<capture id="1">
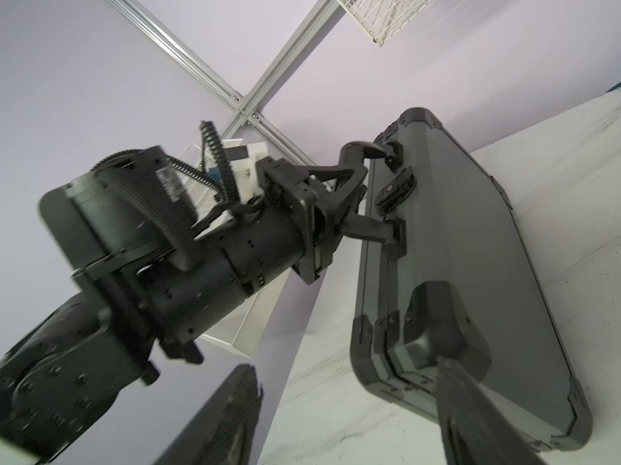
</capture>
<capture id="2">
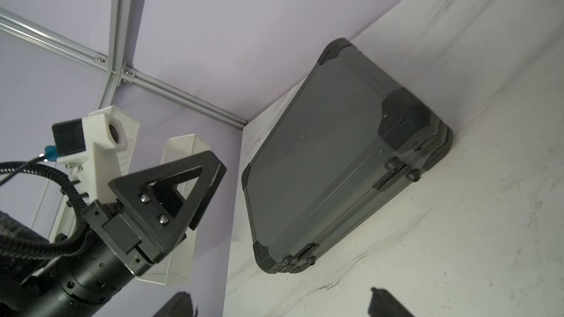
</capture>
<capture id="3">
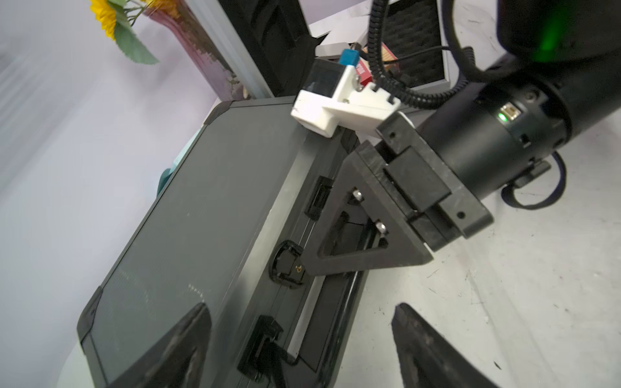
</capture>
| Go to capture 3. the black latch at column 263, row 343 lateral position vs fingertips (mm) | left 35 |
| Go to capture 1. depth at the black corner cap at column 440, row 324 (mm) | 202 |
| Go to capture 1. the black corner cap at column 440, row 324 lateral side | right |
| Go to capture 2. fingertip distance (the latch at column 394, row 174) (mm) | 229 |
